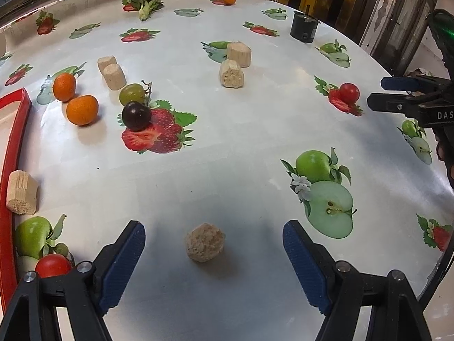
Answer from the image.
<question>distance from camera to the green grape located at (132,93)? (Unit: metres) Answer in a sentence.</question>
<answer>The camera sees the green grape located at (132,93) at a depth of 0.196 m.</answer>
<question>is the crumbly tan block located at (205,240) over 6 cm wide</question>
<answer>No.</answer>
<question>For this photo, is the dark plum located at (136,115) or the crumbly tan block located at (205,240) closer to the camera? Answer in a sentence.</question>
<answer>In the depth comparison of the dark plum located at (136,115) and the crumbly tan block located at (205,240), the closer one is the crumbly tan block.</answer>
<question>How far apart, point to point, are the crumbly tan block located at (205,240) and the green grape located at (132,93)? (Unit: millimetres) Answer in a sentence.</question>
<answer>As the crow flies, the crumbly tan block located at (205,240) to the green grape located at (132,93) is 159 mm.</answer>
